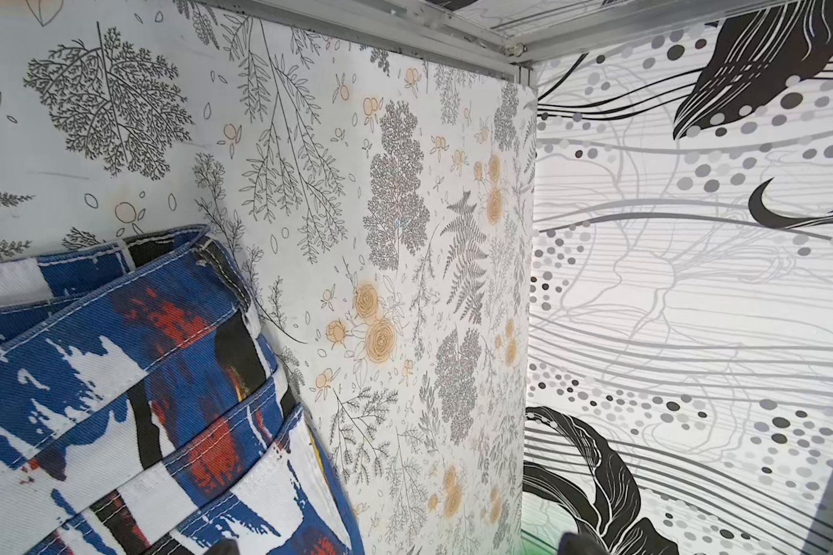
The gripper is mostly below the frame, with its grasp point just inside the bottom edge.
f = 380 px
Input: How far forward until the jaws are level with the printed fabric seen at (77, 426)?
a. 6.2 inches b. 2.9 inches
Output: b. 2.9 inches
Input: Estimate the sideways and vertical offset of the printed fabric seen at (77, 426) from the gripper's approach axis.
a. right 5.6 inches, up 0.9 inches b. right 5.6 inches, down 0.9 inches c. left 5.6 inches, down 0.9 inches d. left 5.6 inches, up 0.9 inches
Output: c. left 5.6 inches, down 0.9 inches
